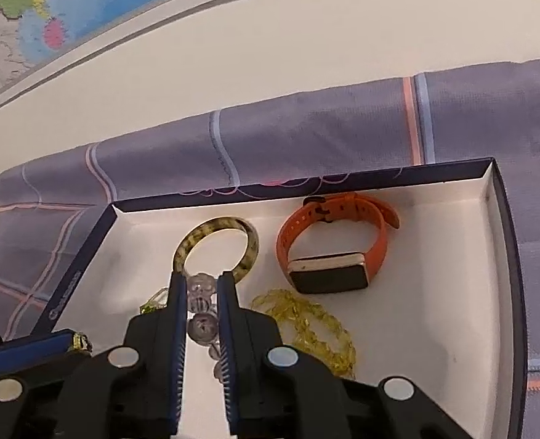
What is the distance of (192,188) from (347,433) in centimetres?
32.9

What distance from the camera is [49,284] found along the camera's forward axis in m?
0.32

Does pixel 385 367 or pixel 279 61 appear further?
pixel 279 61

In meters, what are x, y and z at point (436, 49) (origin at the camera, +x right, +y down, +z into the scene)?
(0.125, -0.116, 0.235)

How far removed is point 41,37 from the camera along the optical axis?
30.0 cm

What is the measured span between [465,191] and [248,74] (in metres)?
0.19

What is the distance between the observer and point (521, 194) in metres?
0.21

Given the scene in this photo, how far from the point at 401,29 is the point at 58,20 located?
303 mm

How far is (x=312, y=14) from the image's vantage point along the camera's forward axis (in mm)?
242

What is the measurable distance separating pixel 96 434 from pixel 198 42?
29.3 centimetres

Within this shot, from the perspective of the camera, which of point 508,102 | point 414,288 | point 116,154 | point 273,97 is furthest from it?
point 116,154

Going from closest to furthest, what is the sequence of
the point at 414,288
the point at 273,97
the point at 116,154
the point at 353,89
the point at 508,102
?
1. the point at 414,288
2. the point at 508,102
3. the point at 353,89
4. the point at 273,97
5. the point at 116,154

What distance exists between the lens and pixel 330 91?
0.913 feet

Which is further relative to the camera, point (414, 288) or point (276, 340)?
point (414, 288)

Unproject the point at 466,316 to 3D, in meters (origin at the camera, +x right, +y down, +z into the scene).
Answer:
(0.103, 0.050, 0.172)

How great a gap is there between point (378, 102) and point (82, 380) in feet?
0.84

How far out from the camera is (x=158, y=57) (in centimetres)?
30.0

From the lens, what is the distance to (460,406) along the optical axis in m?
0.14

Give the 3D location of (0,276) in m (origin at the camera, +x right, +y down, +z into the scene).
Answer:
(-0.306, 0.074, 0.355)

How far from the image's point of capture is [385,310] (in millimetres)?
193

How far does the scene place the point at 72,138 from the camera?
0.42m

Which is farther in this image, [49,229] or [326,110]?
[49,229]

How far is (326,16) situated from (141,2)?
0.489 ft
